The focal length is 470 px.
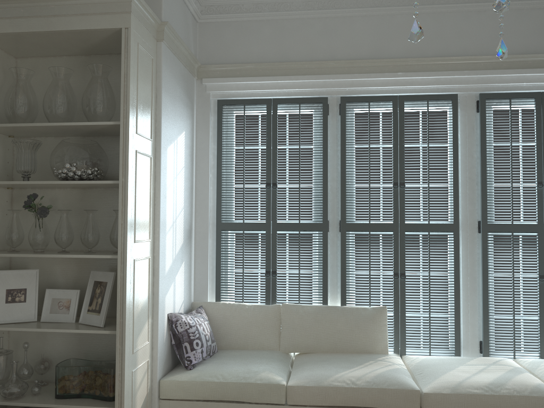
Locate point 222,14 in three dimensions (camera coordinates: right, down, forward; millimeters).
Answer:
(-386, -1489, 3705)

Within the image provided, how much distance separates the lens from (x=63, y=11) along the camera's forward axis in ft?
8.52

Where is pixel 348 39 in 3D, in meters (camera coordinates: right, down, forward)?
(0.59, -1.27, 3.63)

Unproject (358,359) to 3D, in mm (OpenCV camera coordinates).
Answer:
(584, 1056, 3189)

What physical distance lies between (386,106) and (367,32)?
587 mm

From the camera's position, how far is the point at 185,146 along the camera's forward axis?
11.3ft

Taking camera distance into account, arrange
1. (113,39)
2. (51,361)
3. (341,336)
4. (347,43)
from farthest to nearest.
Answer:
(347,43)
(341,336)
(51,361)
(113,39)

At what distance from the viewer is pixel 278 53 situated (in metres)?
3.68

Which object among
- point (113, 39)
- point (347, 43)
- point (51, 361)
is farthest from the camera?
point (347, 43)

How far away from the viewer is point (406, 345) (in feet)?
11.4

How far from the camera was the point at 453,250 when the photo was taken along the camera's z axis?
3463 millimetres

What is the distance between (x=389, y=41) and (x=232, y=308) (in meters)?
2.35

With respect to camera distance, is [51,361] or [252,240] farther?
[252,240]

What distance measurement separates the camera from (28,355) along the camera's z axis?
2943mm

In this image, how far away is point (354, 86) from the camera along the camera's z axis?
360cm

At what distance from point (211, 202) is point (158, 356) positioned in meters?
1.29

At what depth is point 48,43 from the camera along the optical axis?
2791 mm

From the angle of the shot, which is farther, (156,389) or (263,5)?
(263,5)

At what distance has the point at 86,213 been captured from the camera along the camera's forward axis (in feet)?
9.06

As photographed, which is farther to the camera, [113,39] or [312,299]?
[312,299]

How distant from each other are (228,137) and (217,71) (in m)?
0.52

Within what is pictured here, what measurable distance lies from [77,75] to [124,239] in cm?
120

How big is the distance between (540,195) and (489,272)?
26.2 inches
